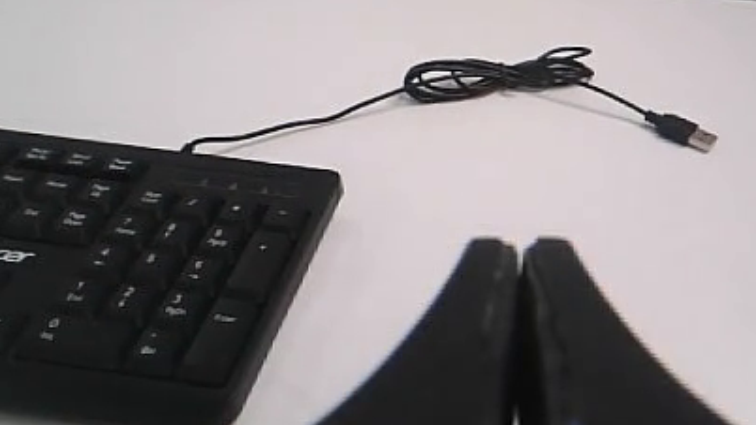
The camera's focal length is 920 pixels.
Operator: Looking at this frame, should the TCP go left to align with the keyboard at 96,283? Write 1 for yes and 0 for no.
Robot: 1
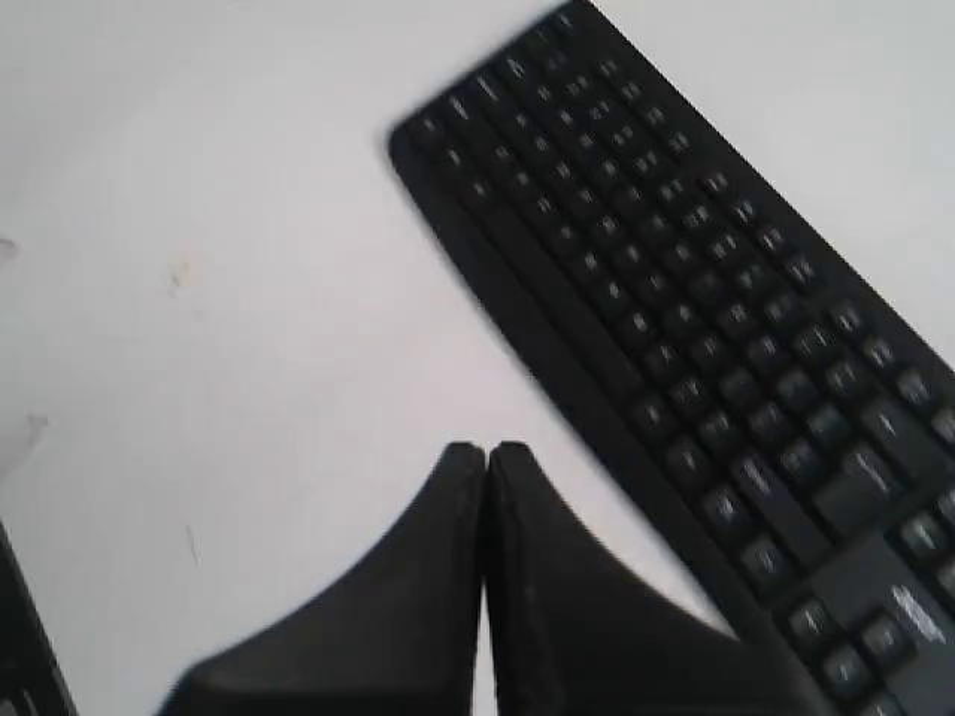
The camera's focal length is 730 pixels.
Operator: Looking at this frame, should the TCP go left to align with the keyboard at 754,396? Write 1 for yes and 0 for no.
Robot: 0
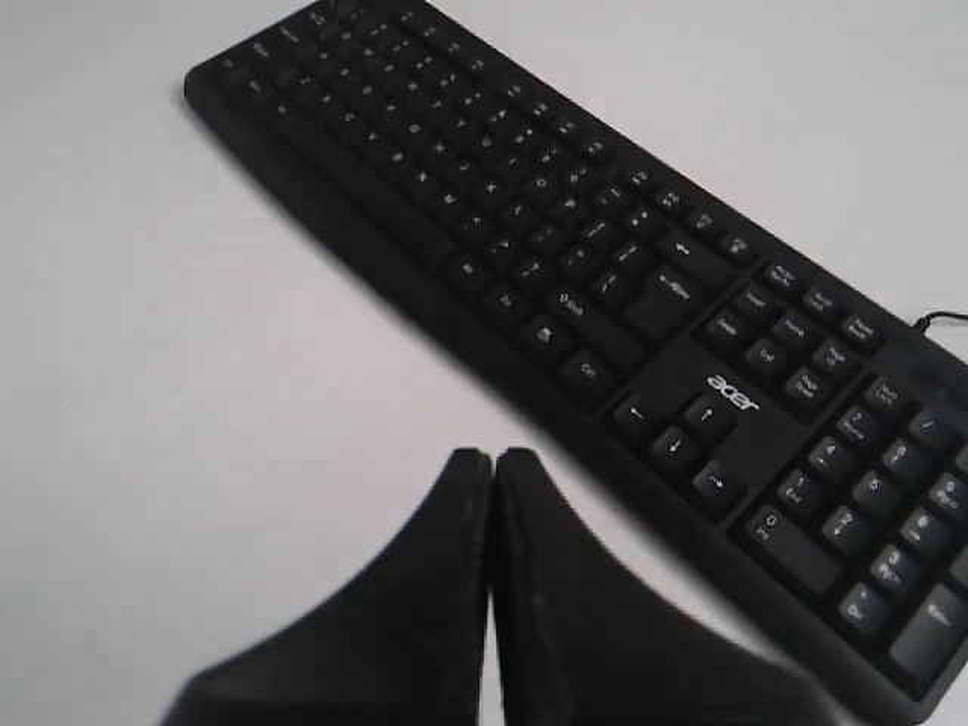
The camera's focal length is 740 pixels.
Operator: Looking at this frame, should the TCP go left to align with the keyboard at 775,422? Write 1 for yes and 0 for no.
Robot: 0
